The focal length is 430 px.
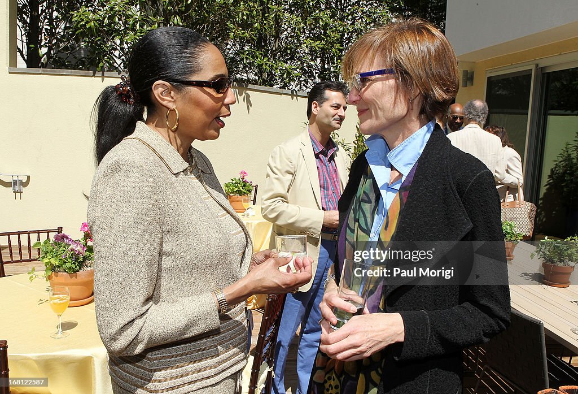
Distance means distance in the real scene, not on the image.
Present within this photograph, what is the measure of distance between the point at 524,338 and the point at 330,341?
1.32 metres

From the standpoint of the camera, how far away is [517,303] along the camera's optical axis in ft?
8.43

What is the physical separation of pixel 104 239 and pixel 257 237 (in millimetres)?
3611

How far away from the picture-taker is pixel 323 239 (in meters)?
3.05

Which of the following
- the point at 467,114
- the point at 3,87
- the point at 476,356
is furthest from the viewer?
the point at 3,87

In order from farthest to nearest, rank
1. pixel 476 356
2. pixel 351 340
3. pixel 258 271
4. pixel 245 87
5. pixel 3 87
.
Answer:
pixel 245 87
pixel 3 87
pixel 476 356
pixel 258 271
pixel 351 340

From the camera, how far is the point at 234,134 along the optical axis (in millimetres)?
7355

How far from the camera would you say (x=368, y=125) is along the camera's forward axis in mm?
1501

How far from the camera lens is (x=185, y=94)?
1456mm

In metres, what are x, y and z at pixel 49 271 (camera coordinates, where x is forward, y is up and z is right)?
(2.25, -0.39, -1.26)

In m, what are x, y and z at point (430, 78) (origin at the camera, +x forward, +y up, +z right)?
(1.38, 0.38, 0.46)

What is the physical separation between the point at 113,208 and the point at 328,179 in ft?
7.38

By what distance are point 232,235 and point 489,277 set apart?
2.65 ft

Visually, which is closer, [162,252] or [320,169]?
[162,252]

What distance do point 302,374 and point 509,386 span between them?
4.32 feet

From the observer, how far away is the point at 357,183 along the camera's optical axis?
5.53ft

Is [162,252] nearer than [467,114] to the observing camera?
Yes

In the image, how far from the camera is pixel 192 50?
146 cm

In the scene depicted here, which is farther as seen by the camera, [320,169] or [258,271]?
[320,169]

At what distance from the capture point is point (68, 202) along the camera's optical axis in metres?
6.52

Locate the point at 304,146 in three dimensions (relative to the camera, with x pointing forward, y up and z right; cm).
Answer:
(322, 38, 12)

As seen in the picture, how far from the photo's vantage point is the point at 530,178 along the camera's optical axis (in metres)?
7.18

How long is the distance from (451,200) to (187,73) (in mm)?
937
